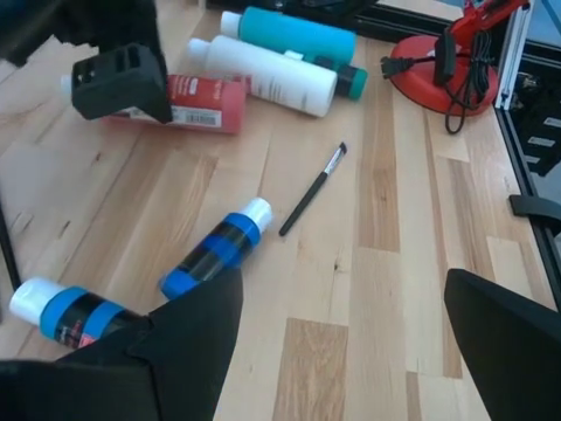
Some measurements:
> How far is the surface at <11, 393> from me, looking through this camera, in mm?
37 mm.
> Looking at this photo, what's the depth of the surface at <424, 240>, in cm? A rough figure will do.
33 cm.
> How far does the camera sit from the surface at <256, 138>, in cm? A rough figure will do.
39 cm.
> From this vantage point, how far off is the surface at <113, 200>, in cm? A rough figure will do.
33 cm.
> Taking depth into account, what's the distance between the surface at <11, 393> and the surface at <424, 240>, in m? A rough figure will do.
0.34 m.
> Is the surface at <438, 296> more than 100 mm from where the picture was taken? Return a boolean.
True
